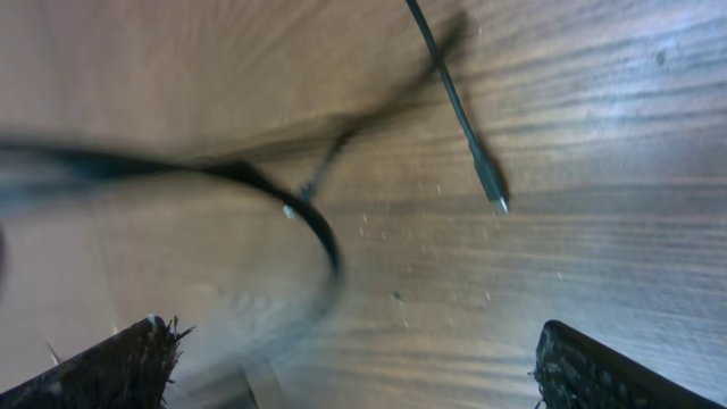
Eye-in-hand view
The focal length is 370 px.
the surface at <324, 149> camera depth (inches):
11.1
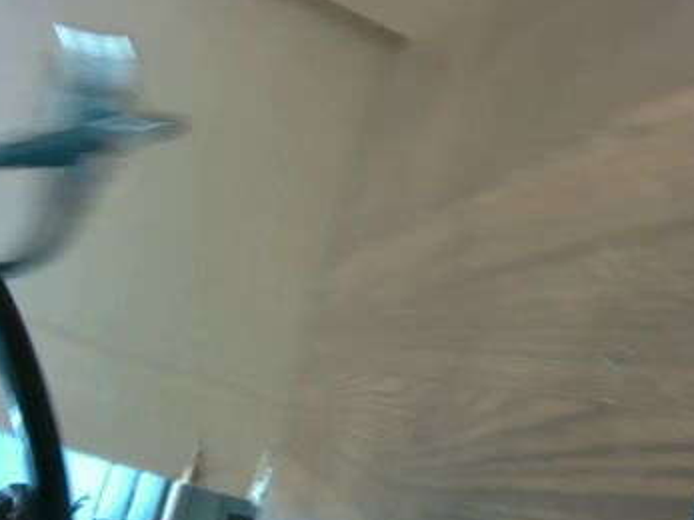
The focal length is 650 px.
the surface at <481, 257> camera depth (inches):
19.0
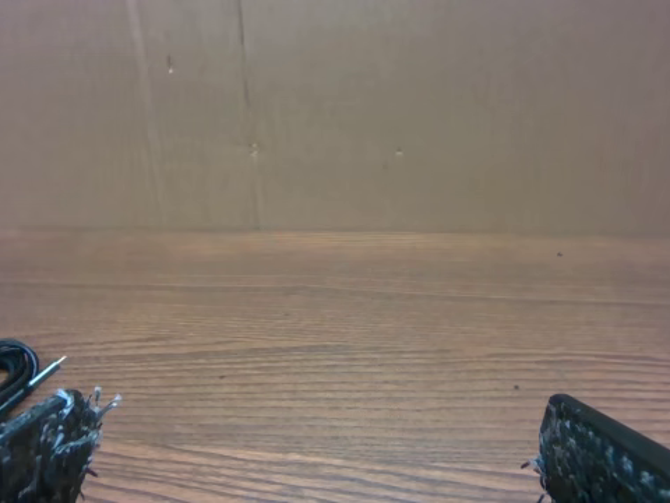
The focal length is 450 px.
the surface at <362, 404> camera depth (inches):
13.6
